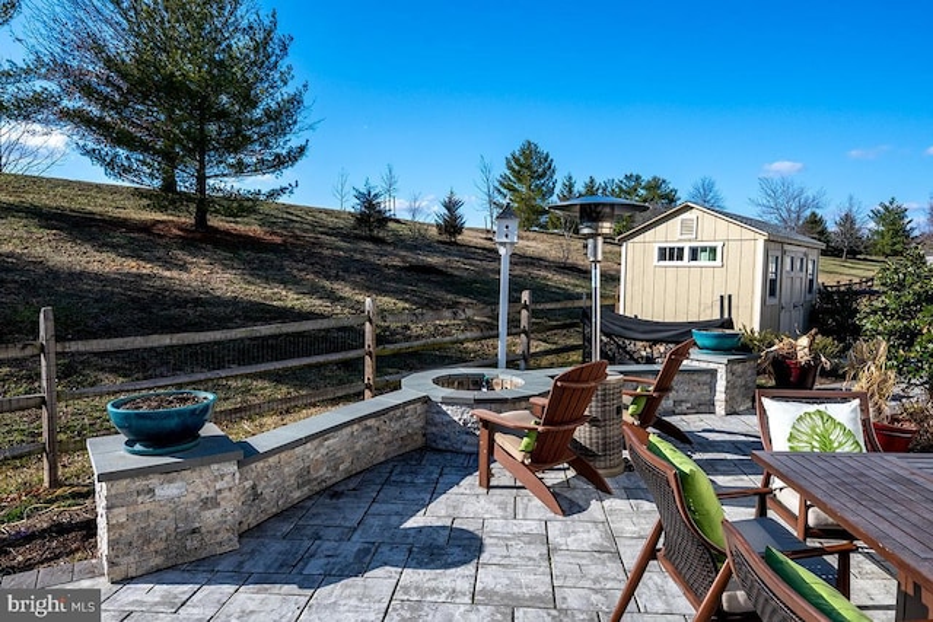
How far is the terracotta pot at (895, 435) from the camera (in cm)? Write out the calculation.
Opposite edges: (872, 424), (918, 431)
True size ≈ 33.7 cm
Apparent size = √((918 - 872)² + (431 - 424)²) = 47 px
Focal length ≈ 550 px
Depth = focal length · true size / apparent size = 550 · 33.7 / 47 = 394.4 cm
